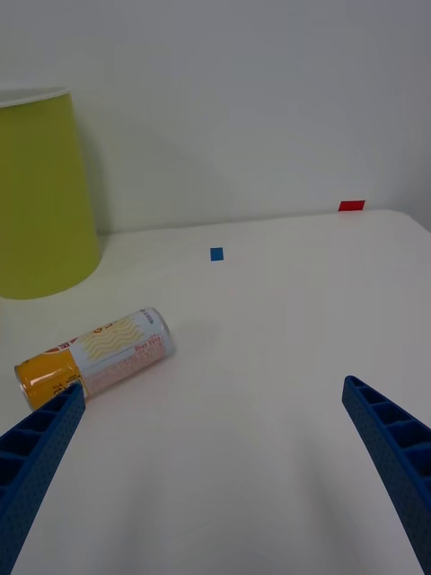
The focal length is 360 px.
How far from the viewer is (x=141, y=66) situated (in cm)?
47.0

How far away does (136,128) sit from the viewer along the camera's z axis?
0.516m

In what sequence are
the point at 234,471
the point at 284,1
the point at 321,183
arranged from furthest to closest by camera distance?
the point at 321,183, the point at 284,1, the point at 234,471

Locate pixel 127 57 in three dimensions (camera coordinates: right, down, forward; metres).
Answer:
(-0.111, -0.309, 0.462)

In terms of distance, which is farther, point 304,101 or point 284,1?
point 304,101

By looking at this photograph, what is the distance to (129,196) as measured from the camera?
57.5 cm

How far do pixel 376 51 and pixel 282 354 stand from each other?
44.3cm

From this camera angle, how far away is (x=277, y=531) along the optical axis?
9.05 inches

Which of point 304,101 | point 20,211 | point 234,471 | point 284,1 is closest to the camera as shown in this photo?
point 234,471

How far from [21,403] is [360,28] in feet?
1.992

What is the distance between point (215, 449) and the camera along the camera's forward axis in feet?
0.916

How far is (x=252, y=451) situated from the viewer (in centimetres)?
27.6

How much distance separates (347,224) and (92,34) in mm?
457

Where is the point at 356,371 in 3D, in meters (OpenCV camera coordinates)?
(0.137, 0.077, 0.334)

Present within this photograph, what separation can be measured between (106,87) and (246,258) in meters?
0.305

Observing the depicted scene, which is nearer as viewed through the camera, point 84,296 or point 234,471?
point 234,471

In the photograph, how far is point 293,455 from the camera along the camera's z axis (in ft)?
0.889

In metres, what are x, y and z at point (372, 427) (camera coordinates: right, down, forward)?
(0.052, 0.045, 0.114)

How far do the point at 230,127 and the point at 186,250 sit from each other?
7.68 inches

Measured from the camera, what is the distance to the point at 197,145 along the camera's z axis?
1.763 feet

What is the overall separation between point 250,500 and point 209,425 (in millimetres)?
68

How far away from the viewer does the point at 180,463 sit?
0.893ft

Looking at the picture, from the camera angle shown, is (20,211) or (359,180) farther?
(359,180)
